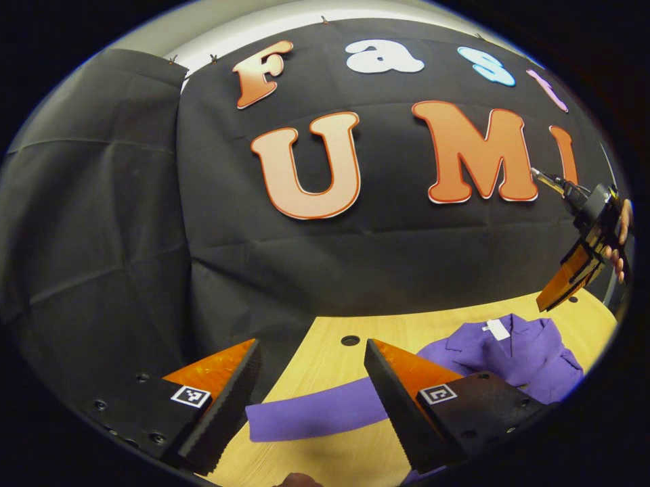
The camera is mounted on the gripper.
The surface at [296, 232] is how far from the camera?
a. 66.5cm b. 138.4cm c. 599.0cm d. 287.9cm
a
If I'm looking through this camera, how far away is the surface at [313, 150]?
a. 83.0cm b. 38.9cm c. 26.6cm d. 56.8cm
d
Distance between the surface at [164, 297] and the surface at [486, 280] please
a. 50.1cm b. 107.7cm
b
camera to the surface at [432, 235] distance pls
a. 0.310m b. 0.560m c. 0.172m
b
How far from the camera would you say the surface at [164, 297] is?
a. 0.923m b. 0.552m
b
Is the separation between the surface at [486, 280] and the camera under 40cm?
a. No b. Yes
a
